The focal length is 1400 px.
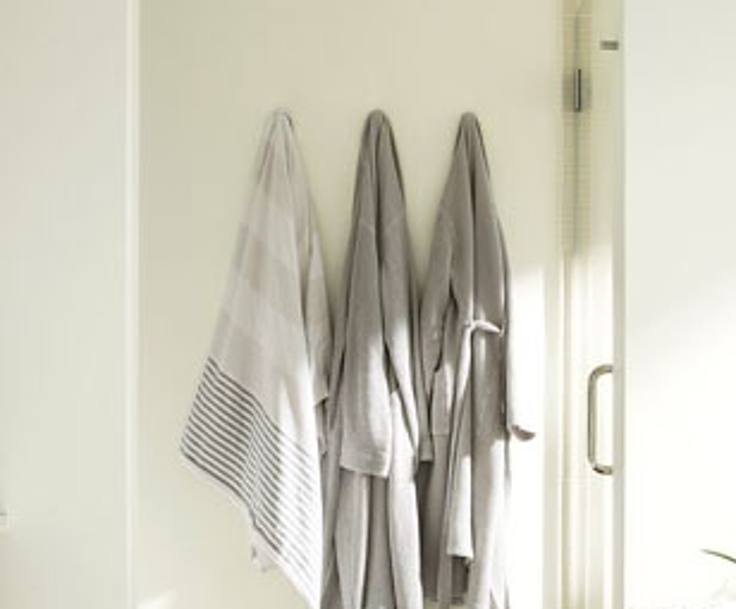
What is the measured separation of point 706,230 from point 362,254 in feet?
3.24

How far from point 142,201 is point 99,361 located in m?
0.98

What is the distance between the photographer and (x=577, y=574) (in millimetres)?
3312

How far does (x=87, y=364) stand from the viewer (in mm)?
2463

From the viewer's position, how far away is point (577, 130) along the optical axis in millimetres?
3388

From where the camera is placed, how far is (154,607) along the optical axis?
3369 millimetres

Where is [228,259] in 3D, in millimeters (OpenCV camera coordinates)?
(-338, -109, 3371)

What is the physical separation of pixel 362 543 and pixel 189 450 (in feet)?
1.52

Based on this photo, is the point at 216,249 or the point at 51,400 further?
the point at 216,249

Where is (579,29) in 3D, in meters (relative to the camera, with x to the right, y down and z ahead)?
(0.51, -0.66, 3.38)

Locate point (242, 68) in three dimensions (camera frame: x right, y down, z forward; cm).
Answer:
(-30, -57, 337)

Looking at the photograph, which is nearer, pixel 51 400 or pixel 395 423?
pixel 51 400

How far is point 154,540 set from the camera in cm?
337

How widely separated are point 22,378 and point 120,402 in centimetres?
18

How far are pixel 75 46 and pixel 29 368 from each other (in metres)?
0.58

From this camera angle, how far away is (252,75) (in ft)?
11.1

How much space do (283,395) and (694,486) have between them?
999 mm

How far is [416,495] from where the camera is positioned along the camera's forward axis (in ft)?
10.7

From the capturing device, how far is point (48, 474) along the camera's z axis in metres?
2.47

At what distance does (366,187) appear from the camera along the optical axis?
10.8 feet

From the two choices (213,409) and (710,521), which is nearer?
(710,521)
